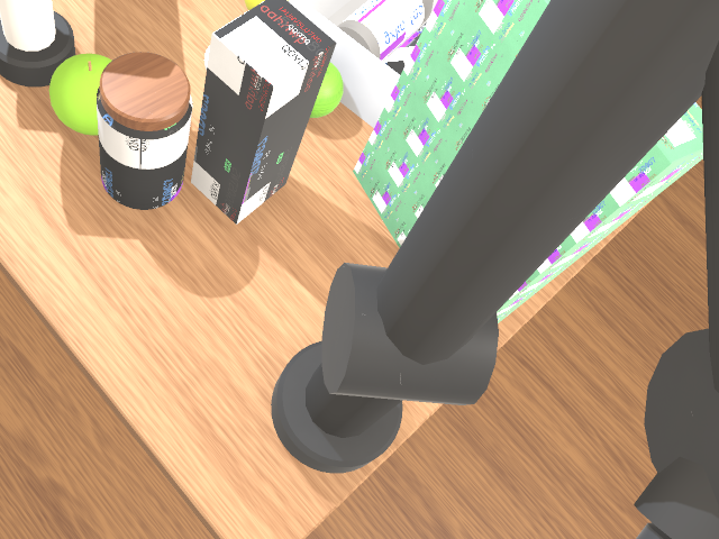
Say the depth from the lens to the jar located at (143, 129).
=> Close to 541 mm.
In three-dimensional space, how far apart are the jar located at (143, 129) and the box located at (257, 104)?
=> Looks like 95 mm.
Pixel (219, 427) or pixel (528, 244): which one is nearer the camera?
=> Pixel (528, 244) sits closer.
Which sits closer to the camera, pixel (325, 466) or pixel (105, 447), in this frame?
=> Pixel (325, 466), I think.
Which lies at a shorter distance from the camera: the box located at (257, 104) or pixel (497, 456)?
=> That would be the box located at (257, 104).
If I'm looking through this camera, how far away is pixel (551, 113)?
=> I'd estimate 261 mm.
